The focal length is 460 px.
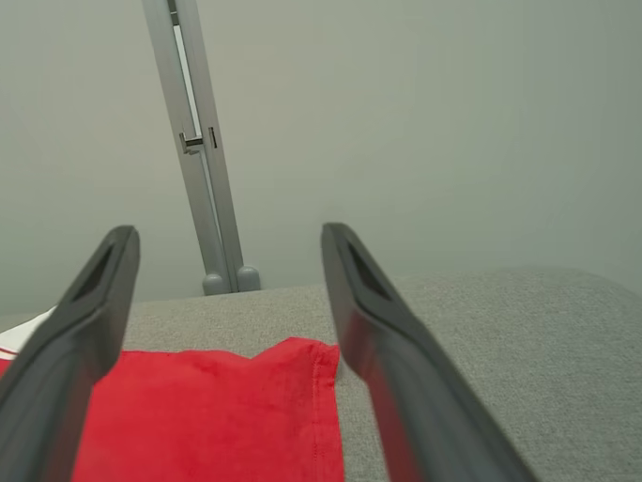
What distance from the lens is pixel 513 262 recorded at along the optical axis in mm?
846

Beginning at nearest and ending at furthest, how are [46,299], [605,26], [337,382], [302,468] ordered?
[302,468] → [337,382] → [605,26] → [46,299]

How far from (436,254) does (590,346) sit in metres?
0.42

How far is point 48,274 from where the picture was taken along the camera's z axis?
75.8 cm

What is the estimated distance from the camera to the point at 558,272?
534 millimetres

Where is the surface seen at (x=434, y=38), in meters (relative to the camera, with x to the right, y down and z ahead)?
(0.157, -0.285, 0.673)

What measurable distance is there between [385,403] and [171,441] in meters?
0.28

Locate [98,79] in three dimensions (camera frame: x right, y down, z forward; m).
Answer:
(-0.334, -0.247, 0.637)

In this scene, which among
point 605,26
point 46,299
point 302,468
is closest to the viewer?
point 302,468

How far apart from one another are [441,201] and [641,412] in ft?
1.54

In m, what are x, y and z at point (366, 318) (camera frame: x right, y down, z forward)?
(0.008, 0.013, 0.087)

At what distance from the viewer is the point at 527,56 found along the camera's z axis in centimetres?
69.6

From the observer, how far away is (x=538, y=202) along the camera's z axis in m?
0.81

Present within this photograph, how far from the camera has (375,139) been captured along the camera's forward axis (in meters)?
0.73

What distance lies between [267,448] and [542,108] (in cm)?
64.2

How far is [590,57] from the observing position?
70.4 centimetres

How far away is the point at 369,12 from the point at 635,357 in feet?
1.64

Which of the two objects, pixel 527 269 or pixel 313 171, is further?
pixel 313 171

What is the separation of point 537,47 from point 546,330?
44.1cm

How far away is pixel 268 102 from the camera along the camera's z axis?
0.69 meters

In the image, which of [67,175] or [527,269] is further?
[67,175]

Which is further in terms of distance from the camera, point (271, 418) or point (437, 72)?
point (437, 72)

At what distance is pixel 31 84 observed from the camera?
622mm
